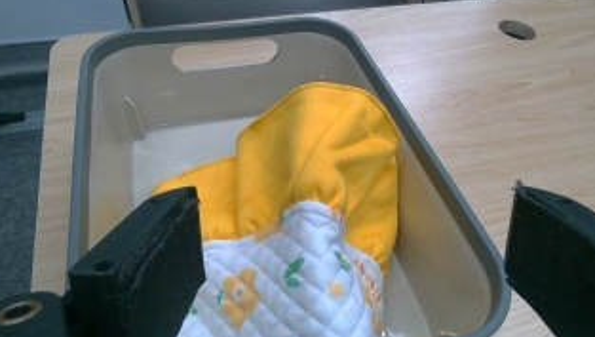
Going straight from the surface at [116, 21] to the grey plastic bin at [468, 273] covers 144.1 centimetres.
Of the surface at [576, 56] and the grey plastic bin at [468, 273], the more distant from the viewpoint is the surface at [576, 56].
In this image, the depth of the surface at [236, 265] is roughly 22.6 centimetres.
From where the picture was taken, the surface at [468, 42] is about 50.0 centimetres away.
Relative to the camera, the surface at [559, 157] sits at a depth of 37.6 centimetres.
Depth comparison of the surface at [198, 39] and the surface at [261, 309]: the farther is the surface at [198, 39].
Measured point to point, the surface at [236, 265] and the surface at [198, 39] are 17.9 centimetres apart.
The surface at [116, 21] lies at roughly 137.1 centimetres from the camera.
